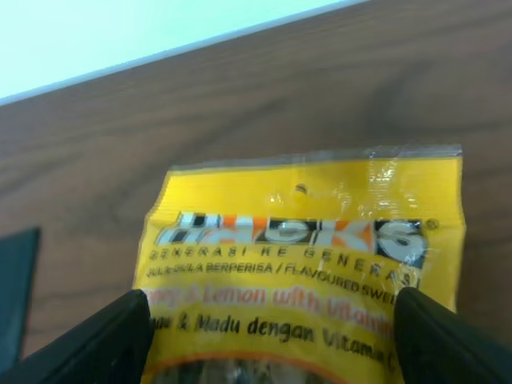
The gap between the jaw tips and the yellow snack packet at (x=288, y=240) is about 2.4 cm.
